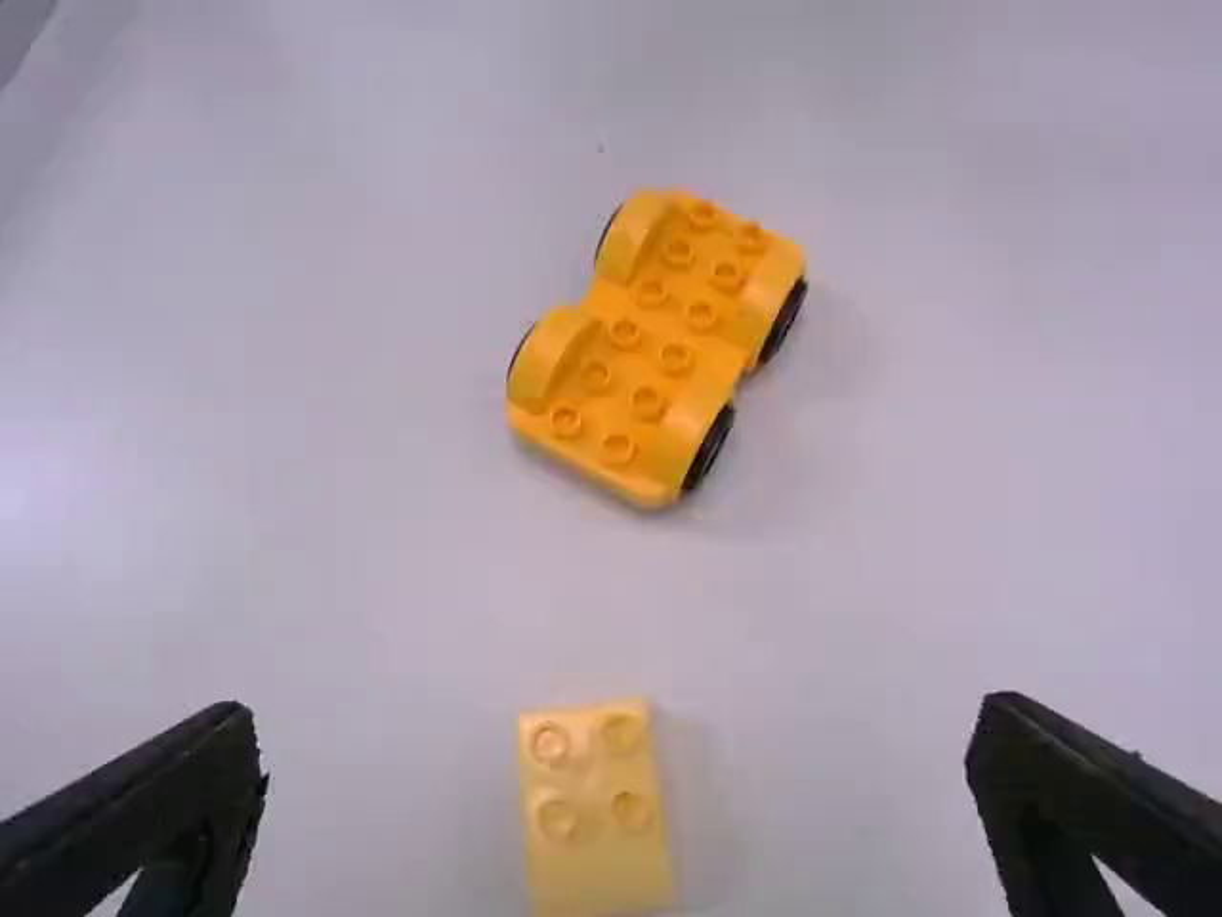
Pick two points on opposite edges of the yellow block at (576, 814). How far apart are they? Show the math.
True size ≈ 3.3 cm
Opposite edges: (524, 821), (664, 803)
Size in pixels = √((664 − 524)² + (821 − 803)²) = 141 px
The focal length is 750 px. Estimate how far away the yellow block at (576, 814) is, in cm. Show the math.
Depth = focal length × true size / size in pixels = 750 × 3.3 / 141 = 17.6 cm
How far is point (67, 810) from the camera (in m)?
0.066
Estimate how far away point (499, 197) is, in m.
0.260
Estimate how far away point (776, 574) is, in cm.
21.2
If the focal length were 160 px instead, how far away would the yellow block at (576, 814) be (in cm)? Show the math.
Depth = focal length × true size / size in pixels = 160 × 3.3 / 141 = 3.7 cm
